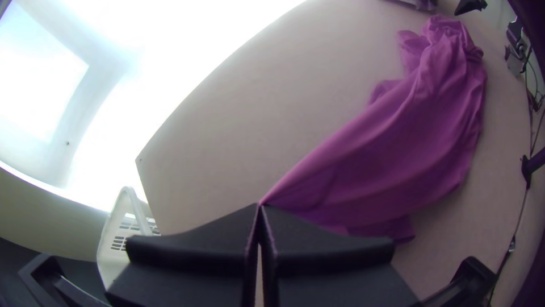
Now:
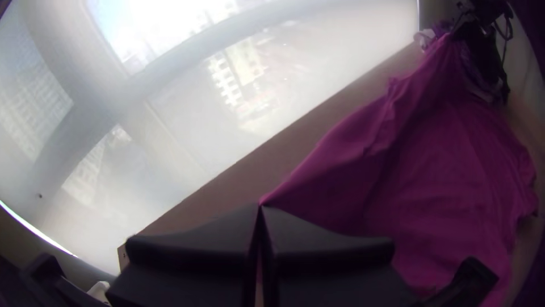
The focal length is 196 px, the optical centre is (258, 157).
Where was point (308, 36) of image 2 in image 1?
out of view
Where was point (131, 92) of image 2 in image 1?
[137, 43]
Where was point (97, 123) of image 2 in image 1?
[114, 69]
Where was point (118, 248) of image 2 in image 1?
[136, 158]
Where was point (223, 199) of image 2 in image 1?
[208, 90]
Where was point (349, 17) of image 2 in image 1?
out of view
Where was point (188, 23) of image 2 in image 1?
out of view
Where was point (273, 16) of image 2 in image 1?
out of view
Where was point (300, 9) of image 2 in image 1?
out of view
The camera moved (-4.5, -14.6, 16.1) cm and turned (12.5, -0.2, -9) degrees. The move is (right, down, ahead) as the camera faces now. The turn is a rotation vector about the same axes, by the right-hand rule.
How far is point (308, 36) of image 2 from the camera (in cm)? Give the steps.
Same point in image 1: out of view, so can't triangulate
Depth by eye ≈ 41.8 cm
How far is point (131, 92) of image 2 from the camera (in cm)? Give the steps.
Same point in image 1: (137, 43)
Lens distortion: too large to triangulate
Depth by eye ≈ 30.5 cm
